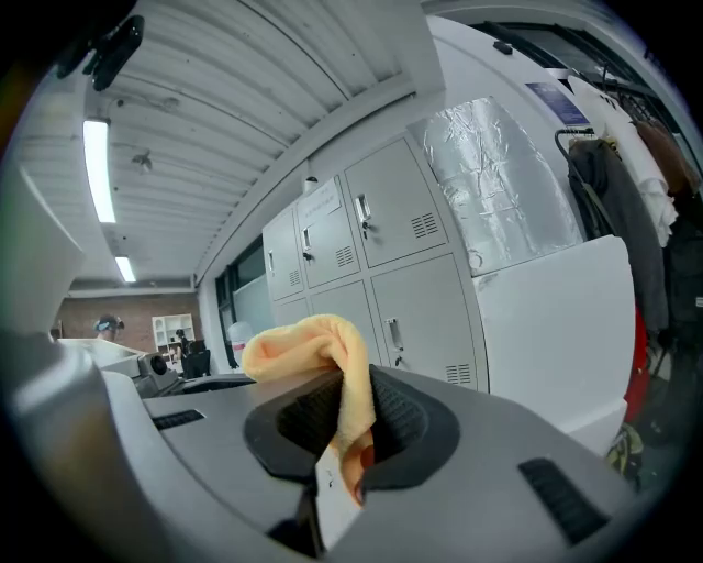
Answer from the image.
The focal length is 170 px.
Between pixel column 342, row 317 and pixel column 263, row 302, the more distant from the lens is pixel column 263, row 302.
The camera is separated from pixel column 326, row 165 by 1.3m.
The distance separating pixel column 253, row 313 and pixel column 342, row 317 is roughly 2.5m.
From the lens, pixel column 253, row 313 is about 2.5m away.
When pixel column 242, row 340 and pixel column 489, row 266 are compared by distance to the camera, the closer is pixel column 489, row 266.
